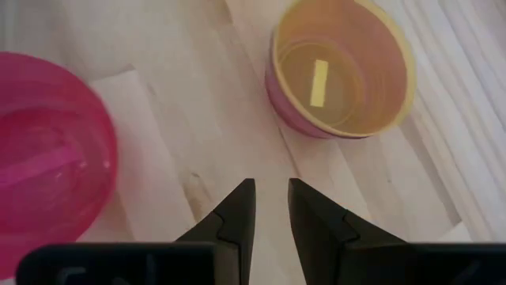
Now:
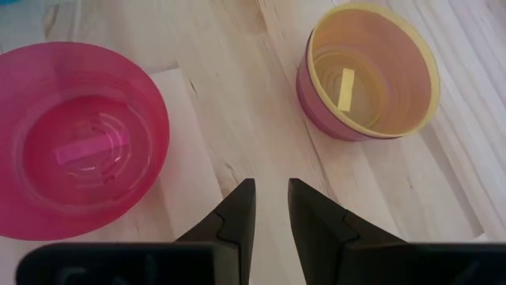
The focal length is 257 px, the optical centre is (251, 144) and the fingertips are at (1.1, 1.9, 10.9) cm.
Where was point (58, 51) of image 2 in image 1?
out of view
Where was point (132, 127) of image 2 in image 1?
[83, 137]
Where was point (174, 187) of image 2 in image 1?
[136, 201]
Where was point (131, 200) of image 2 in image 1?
[89, 219]
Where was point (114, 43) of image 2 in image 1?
[55, 47]
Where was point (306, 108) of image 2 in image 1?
[276, 106]
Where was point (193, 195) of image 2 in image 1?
[158, 207]
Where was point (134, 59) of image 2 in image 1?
[78, 63]
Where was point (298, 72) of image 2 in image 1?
[266, 67]
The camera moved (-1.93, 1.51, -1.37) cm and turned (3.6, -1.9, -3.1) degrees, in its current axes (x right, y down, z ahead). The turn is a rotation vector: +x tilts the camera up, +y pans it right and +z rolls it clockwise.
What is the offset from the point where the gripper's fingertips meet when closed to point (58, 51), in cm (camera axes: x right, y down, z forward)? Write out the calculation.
Same point in image 1: out of view, so can't triangulate
Estimated depth ≈ 16.7 cm
Right of the camera ≈ -12.7 cm
Down from the camera ≈ -6.1 cm
Offset = (right, down, depth) − fingertips = (-12.7, -6.1, 16.7) − (1.1, 1.9, 10.9) = (-13.8, -8.0, 5.8) cm
Would closing now pinch that exact spot? no
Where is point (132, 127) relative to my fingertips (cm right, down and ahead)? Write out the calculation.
Same point in image 1: (83, 137)
Lens distortion: small
With the camera's turn undone = (83, 137) rotated by (-3.6, 1.9, 3.1) degrees = (95, 144)
Parallax in x = 95 − 132 = -37 px
Pixels from centre = 95 − 251 = -156 px
Depth = (focal length × move right − pixels from centre × move ahead) / parallax = (257 × (-1.93) − (-156) × (-1.37)) / (-37) = (-496.01 − 213.72) / (-37) = -709.73 / (-37) = 19.2 cm
Right of the camera = (x − centre x) × depth / focal length = (132 − 251) × 19.2 / 257 = -8.9 cm
Down from the camera = (y − centre y) × depth / focal length = (127 − 144) × 19.2 / 257 = -1.3 cm
Offset = (right, down, depth) − fingertips = (-8.9, -1.3, 19.2) − (1.1, 1.9, 10.9) = (-10.0, -3.2, 8.3) cm
Would closing now pinch that exact spot? no
